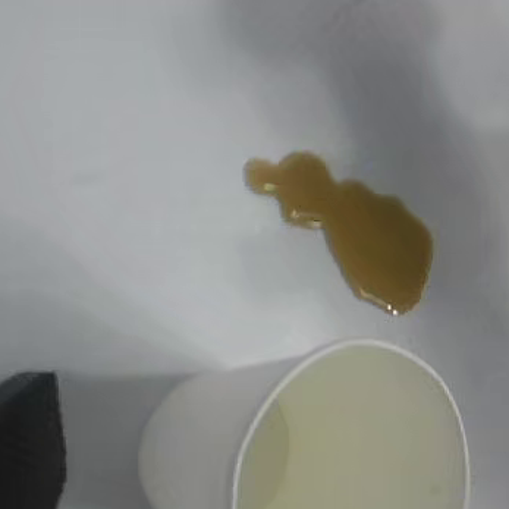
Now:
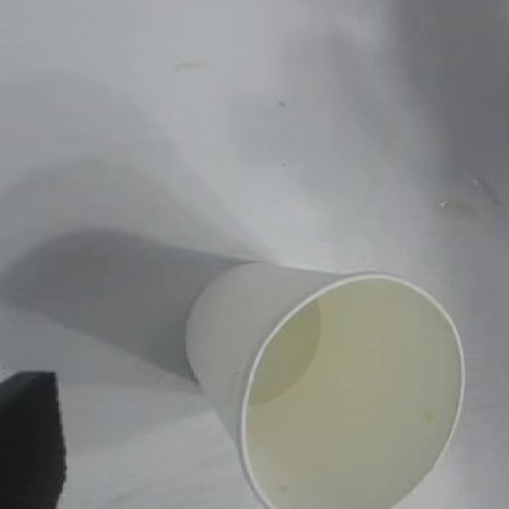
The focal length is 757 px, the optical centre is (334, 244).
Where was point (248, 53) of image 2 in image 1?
[148, 150]
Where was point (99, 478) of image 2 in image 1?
out of view
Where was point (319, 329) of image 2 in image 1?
[287, 428]
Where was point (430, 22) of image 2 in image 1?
[325, 90]
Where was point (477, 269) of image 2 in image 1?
[431, 327]
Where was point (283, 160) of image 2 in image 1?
[209, 254]
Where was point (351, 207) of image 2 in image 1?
[290, 290]
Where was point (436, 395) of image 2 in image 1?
[437, 461]
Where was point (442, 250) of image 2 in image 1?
[392, 315]
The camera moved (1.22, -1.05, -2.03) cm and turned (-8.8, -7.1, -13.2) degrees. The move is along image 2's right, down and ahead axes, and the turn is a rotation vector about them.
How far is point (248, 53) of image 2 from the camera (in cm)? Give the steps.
In image 1: (148, 150)
Lens distortion: small
Corrected for the turn = (148, 150) rotated by (8.8, 7.1, 13.2) degrees = (280, 2)
Parallax in y = 2 − 53 = -51 px
Pixels from centre = 2 − 244 = -242 px
Depth = (focal length × move down − pixels from centre × move ahead) / parallax = (757 × (-1.05) − (-242) × (-2.03)) / (-51) = (-794.85 − 491.26) / (-51) = -1286.11 / (-51) = 25.2 cm
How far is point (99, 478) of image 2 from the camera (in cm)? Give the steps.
In image 1: out of view, so can't triangulate
Depth by eye ≈ 24.6 cm
